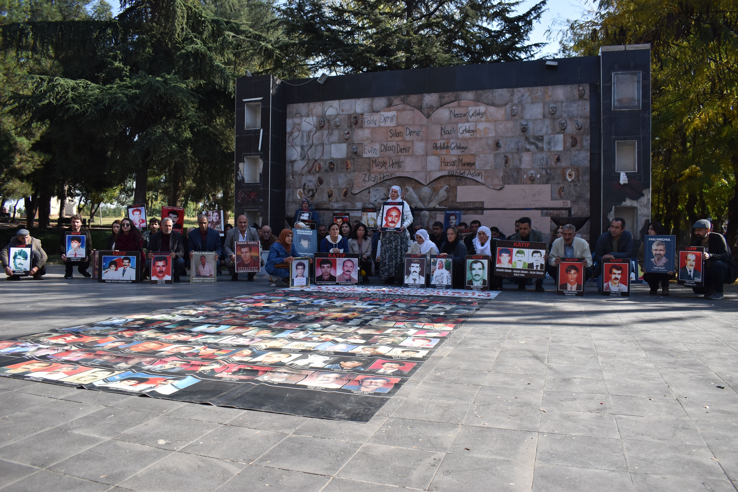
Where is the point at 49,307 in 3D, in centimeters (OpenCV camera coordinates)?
(-464, 90, 773)

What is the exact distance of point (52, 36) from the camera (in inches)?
848

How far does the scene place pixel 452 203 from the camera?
16.1m

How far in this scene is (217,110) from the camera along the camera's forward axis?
80.9 feet

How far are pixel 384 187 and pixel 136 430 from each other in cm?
1420

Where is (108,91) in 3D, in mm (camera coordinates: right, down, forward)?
(-10321, -6133, 21078)

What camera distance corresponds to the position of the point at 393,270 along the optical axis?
11836mm

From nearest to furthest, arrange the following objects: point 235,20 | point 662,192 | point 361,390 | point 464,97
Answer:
point 361,390 → point 464,97 → point 662,192 → point 235,20

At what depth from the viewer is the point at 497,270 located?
10.9m

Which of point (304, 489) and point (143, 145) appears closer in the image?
point (304, 489)

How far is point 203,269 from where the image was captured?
12.4 m

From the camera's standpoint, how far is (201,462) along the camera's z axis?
8.89ft

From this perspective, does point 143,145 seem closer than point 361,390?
No

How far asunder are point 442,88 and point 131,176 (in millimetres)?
17132

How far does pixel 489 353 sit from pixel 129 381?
3.15m

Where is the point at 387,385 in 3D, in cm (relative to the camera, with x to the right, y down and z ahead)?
(14, 105, 400)

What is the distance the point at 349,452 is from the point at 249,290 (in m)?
7.83

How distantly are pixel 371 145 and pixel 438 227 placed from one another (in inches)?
231

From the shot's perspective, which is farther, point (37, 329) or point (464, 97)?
point (464, 97)

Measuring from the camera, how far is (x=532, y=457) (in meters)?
2.76

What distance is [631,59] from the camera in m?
14.8

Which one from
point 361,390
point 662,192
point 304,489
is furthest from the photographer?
point 662,192

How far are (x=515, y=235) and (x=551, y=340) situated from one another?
6644 millimetres
